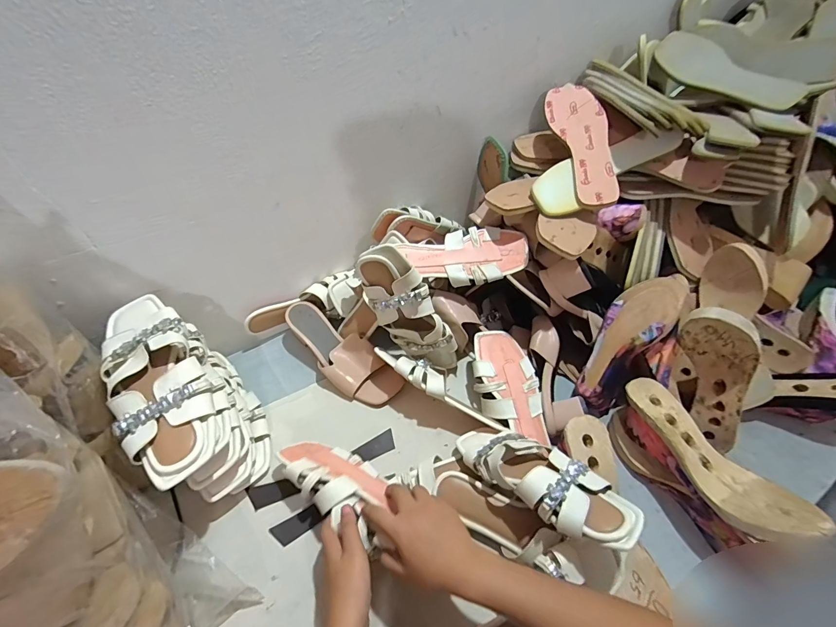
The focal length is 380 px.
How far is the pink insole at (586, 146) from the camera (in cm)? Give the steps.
Edges: (564, 85), (611, 204)
Physical size ≈ 20.3 cm
Apparent size = √((611 - 564)² + (204 - 85)²) = 128 px
Depth = focal length · physical size / apparent size = 380 · 20.3 / 128 = 60.3 cm
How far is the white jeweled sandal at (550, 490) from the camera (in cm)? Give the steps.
Edges: (469, 432), (634, 545)
Physical size ≈ 25.4 cm
Apparent size = √((634 - 469)² + (545 - 432)²) = 200 px
Depth = focal length · physical size / apparent size = 380 · 25.4 / 200 = 48.3 cm
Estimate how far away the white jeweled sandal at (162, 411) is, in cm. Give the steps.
Edges: (156, 296), (202, 495)
Physical size ≈ 24.9 cm
Apparent size = √((202 - 156)² + (495 - 296)²) = 204 px
Depth = focal length · physical size / apparent size = 380 · 24.9 / 204 = 46.4 cm
